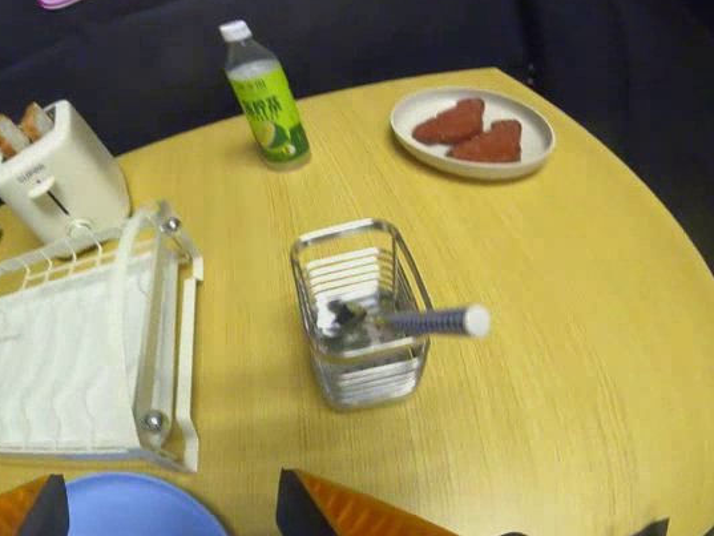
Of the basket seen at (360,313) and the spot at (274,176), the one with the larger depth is the spot at (274,176).
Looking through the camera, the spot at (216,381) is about 326 mm away.
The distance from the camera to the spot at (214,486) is 260 mm.
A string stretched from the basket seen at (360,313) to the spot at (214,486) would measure 181 mm.
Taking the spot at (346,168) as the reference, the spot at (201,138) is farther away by 113 mm.
